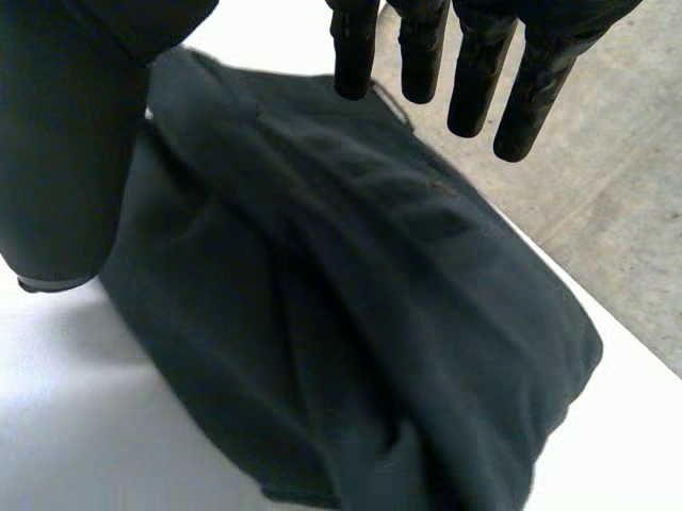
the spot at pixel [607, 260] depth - 613 mm
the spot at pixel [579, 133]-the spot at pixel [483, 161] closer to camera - the spot at pixel [579, 133]
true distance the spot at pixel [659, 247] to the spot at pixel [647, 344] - 136 mm
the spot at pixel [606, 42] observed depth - 621 mm
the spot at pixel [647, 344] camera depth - 578 mm
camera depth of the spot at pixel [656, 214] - 577 mm
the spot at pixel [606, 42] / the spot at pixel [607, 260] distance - 326 mm
